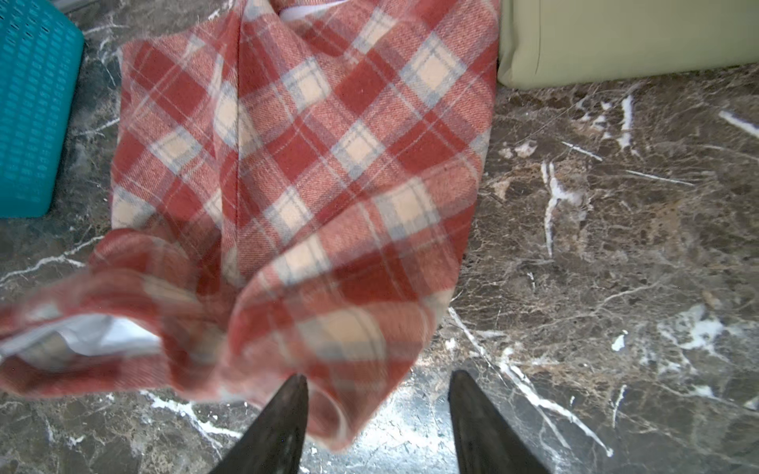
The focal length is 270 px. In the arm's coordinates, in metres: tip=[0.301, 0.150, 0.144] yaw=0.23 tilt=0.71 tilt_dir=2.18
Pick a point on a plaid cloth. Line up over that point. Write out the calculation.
Plaid cloth: pixel (296, 172)
Spot straight below the gripper: (423, 333)
Gap right in the picture: about -0.117 m
Gap up in the picture: about 0.137 m
Picture right, in the arm's axes = (cos(yaw), sin(yaw)) = (cos(0.23), sin(0.23)) = (0.974, 0.228)
Picture up, in the arm's axes = (-sin(yaw), cos(yaw)) = (-0.228, 0.974)
Move = gap right * picture right + gap up * picture up = -0.117 * (0.974, 0.228) + 0.137 * (-0.228, 0.974) = (-0.145, 0.107) m
Goal = tip + move = (0.301, 0.150) + (-0.145, 0.107) = (0.156, 0.257) m
Distance to move = sqrt((-0.145)^2 + 0.107^2) = 0.180 m
Already lined up (within 0.02 m)? 0.180 >= 0.02, so no
